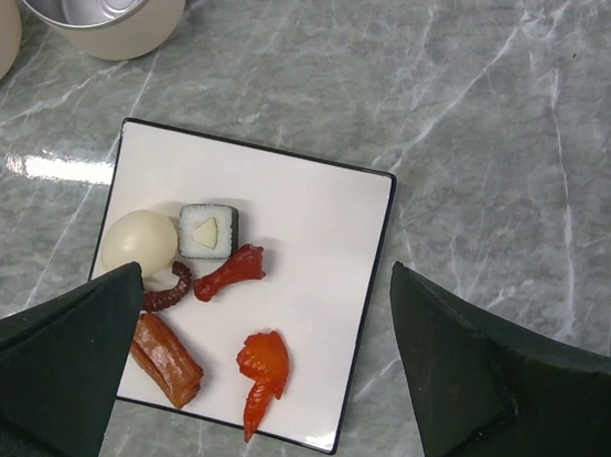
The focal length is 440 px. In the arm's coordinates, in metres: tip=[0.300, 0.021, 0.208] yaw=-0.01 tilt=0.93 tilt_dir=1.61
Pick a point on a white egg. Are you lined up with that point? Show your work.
White egg: at (143, 237)
Where the gripper would land if lowered vertically: (290, 258)
Offset right in the image ≈ -0.102 m
Offset up in the image ≈ 0.015 m
Image right, in the arm's axes = (cos(yaw), sin(yaw)) = (cos(-0.01), sin(-0.01)) = (1.000, -0.010)
Image up, in the arm's axes = (-sin(yaw), cos(yaw)) = (0.010, 1.000)
Move = offset right × image right + offset up × image up = -0.102 × (1.000, -0.010) + 0.015 × (0.010, 1.000) = (-0.102, 0.016) m
New position = tip + move = (0.300, 0.021) + (-0.102, 0.016) = (0.198, 0.037) m
Distance to move = √((-0.102)² + 0.016²) = 0.103 m
Lined up (within 0.02 m)? 0.103 ≥ 0.02, so no
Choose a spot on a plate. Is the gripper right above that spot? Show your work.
Plate: at (318, 213)
Where the gripper would land if lowered vertically: (290, 258)
Offset right in the image ≈ 0.021 m
Offset up in the image ≈ 0.035 m
Image right, in the arm's axes = (cos(yaw), sin(yaw)) = (cos(-0.01), sin(-0.01)) = (1.000, -0.010)
Image up, in the arm's axes = (-sin(yaw), cos(yaw)) = (0.010, 1.000)
Move = offset right × image right + offset up × image up = 0.021 × (1.000, -0.010) + 0.035 × (0.010, 1.000) = (0.021, 0.035) m
New position = tip + move = (0.300, 0.021) + (0.021, 0.035) = (0.321, 0.056) m
Distance to move = √(0.021² + 0.035²) = 0.041 m
Lined up (within 0.02 m)? 0.041 ≥ 0.02, so no
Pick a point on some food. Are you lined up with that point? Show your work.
Food: at (244, 267)
Where the gripper would land if lowered vertically: (290, 258)
Offset right in the image ≈ -0.034 m
Offset up in the image ≈ -0.006 m
Image right, in the arm's axes = (cos(yaw), sin(yaw)) = (cos(-0.01), sin(-0.01)) = (1.000, -0.010)
Image up, in the arm's axes = (-sin(yaw), cos(yaw)) = (0.010, 1.000)
Move = offset right × image right + offset up × image up = -0.034 × (1.000, -0.010) + (-0.006) × (0.010, 1.000) = (-0.034, -0.006) m
New position = tip + move = (0.300, 0.021) + (-0.034, -0.006) = (0.266, 0.015) m
Distance to move = √((-0.034)² + (-0.006)²) = 0.035 m
Lined up (within 0.02 m)? 0.035 ≥ 0.02, so no
